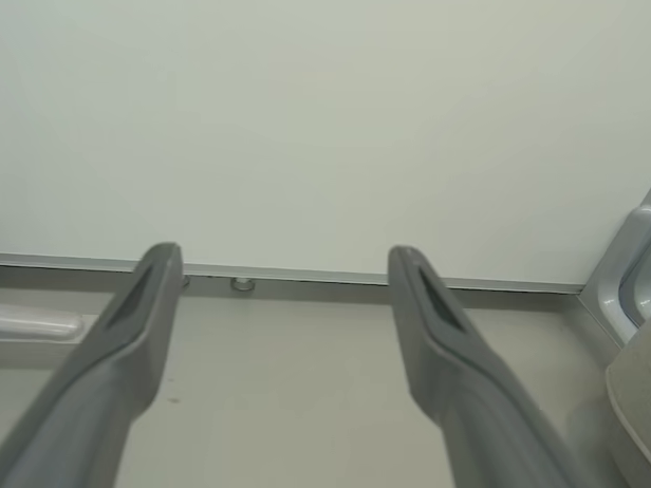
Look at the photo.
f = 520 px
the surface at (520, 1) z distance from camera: 575 mm.
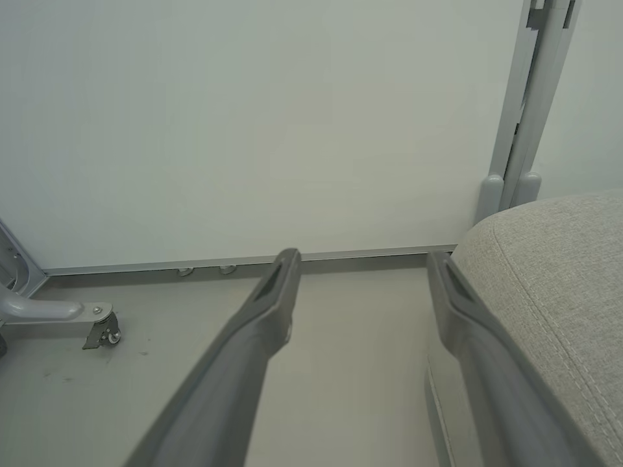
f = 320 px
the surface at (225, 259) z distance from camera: 703 mm.
